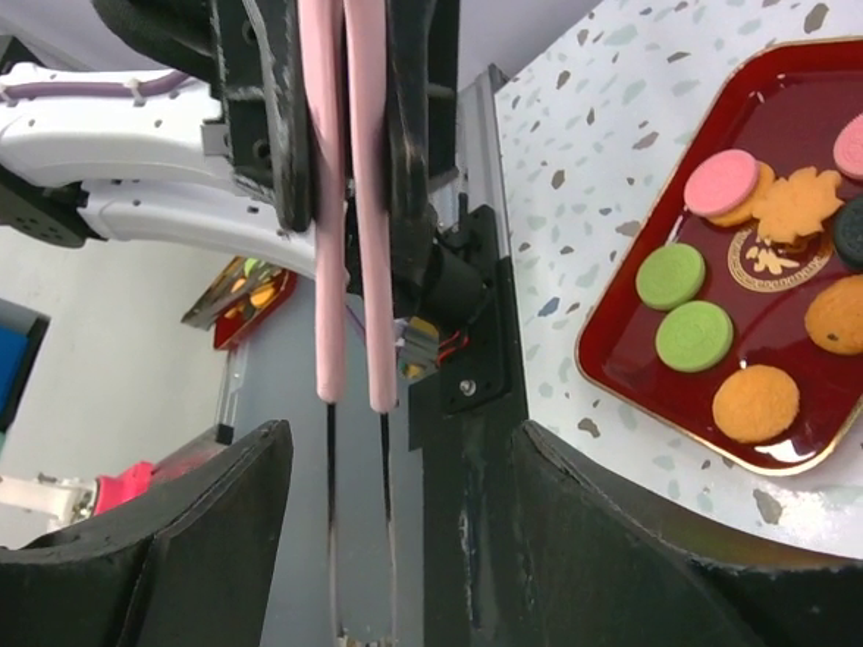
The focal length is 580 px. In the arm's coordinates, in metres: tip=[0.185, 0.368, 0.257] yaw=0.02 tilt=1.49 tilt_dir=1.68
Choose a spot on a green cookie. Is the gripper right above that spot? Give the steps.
Green cookie: at (672, 275)
Going straight down, the gripper lands at: (399, 430)
Error right in the image ≈ 0.006 m
Error up in the image ≈ 0.180 m
Image right, in the arm's axes = (cos(yaw), sin(yaw)) = (cos(0.02), sin(0.02)) = (1.000, 0.020)
Image up, in the arm's axes = (-sin(yaw), cos(yaw)) = (-0.020, 1.000)
Move = error right × image right + error up × image up = 0.006 × (1.000, 0.020) + 0.180 × (-0.020, 1.000) = (0.002, 0.180) m
Goal = tip + move = (0.185, 0.368) + (0.002, 0.180) = (0.187, 0.548) m
Distance to move = √(0.002² + 0.180²) = 0.180 m
Lined up (within 0.02 m)? 0.180 ≥ 0.02, so no
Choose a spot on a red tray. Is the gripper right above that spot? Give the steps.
Red tray: at (783, 109)
Going straight down, the gripper lands at: (399, 430)
Error right in the image ≈ 0.097 m
Error up in the image ≈ 0.262 m
Image right, in the arm's axes = (cos(yaw), sin(yaw)) = (cos(0.02), sin(0.02)) = (1.000, 0.020)
Image up, in the arm's axes = (-sin(yaw), cos(yaw)) = (-0.020, 1.000)
Move = error right × image right + error up × image up = 0.097 × (1.000, 0.020) + 0.262 × (-0.020, 1.000) = (0.092, 0.264) m
Goal = tip + move = (0.185, 0.368) + (0.092, 0.264) = (0.277, 0.632) m
Distance to move = √(0.092² + 0.264²) = 0.280 m
Lined up (within 0.02 m)? 0.280 ≥ 0.02, so no
